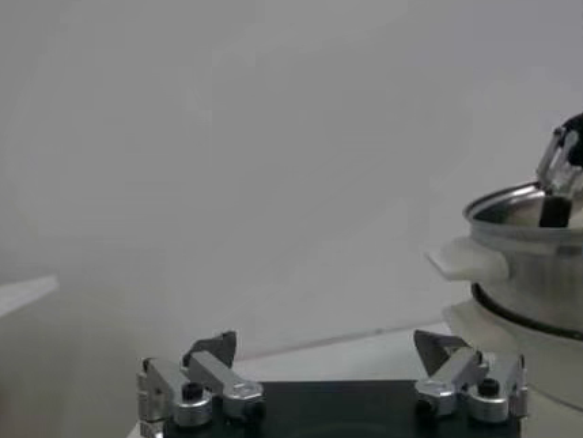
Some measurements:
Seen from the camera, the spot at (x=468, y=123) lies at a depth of 66.3 cm.
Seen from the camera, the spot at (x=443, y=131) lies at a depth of 66.6 cm.
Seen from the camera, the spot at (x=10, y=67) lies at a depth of 67.7 cm.
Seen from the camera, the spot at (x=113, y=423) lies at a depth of 74.7 cm.
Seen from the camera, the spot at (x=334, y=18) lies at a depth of 65.3 cm.
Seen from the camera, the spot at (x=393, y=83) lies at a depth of 66.0 cm.
